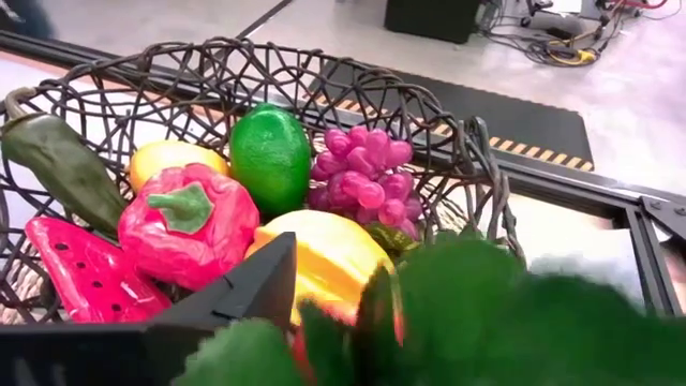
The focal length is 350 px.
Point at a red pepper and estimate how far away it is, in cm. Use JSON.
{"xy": [188, 227], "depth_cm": 19.1}
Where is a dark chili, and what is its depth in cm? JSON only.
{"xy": [62, 166], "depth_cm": 20.7}
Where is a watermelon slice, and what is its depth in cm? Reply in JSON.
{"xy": [84, 281], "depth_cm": 19.0}
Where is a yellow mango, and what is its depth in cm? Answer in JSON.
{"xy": [322, 252], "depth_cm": 19.6}
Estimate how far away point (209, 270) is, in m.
0.19
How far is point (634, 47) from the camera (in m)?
2.52
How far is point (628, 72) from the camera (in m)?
2.29
